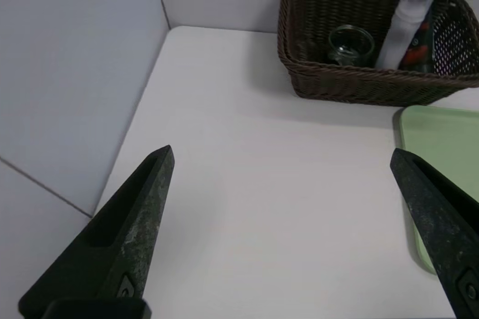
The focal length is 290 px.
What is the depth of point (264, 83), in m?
0.51
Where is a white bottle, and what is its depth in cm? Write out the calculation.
Location: (408, 17)
Opposite edges: (390, 27), (413, 38)
Apparent size = sqrt((413 - 390)^2 + (38 - 27)^2) = 25 px
Actual size ≈ 3.5 cm
Depth = focal length * actual size / apparent size = 290 * 3.5 / 25 = 40.6 cm
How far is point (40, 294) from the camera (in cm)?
6.2
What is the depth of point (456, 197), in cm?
9.5
